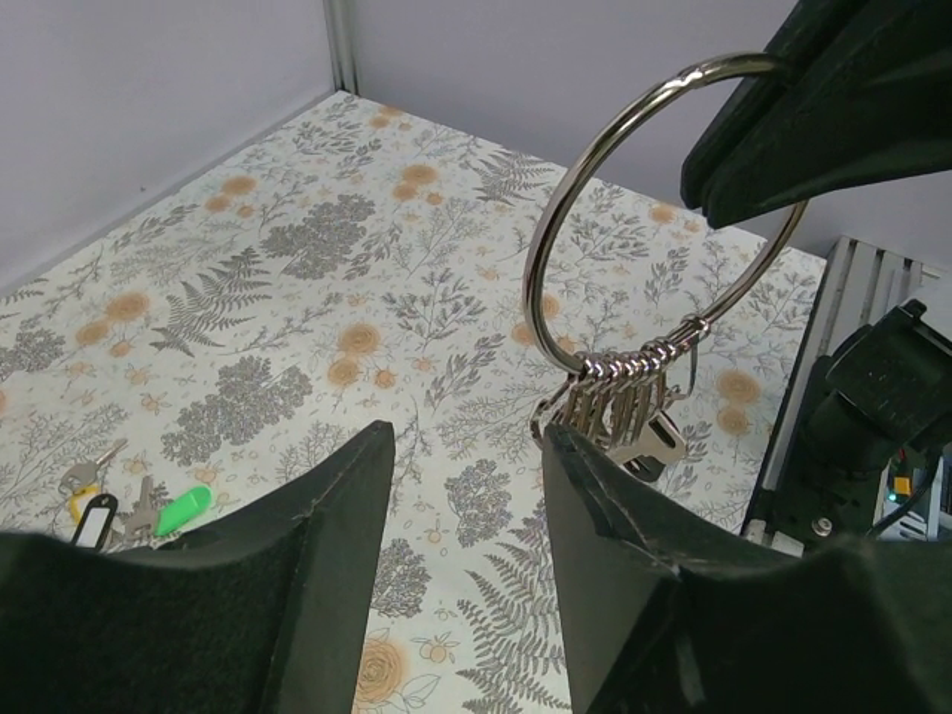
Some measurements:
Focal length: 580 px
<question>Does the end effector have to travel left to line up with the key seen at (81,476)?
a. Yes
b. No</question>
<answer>a. Yes</answer>
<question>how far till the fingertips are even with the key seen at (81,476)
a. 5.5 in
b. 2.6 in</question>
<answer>a. 5.5 in</answer>
